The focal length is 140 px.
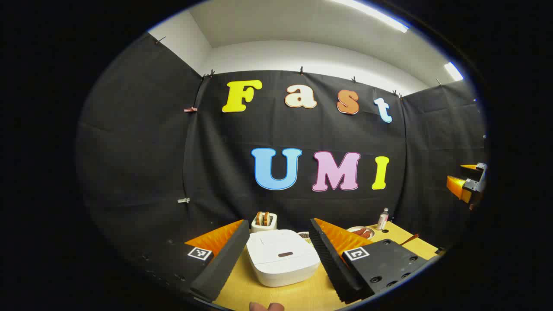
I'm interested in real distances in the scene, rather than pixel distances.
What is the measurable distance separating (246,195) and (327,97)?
993 mm

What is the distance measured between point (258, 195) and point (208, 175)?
38.0 centimetres

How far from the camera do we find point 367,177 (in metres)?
0.854

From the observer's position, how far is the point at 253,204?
2.876 feet

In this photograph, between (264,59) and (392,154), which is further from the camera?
(264,59)

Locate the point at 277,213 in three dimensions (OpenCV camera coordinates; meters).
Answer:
(0.006, 0.426, 0.866)

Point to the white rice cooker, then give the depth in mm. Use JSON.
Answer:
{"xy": [283, 257], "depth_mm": 330}

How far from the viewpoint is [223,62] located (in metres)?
0.951

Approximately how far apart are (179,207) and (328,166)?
1.068 m

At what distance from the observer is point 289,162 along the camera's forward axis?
2.900 feet

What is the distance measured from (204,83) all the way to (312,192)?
1.296 metres

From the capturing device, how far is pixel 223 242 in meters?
0.093

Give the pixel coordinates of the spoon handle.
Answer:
[411, 238]

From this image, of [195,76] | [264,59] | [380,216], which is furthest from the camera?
[264,59]

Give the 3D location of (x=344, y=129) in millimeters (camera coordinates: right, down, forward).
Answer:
(481, -231, 877)

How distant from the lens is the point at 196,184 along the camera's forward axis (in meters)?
0.847

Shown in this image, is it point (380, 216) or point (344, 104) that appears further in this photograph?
point (344, 104)

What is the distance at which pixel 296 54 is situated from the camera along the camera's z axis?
3.163ft

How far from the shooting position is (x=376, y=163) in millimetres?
856
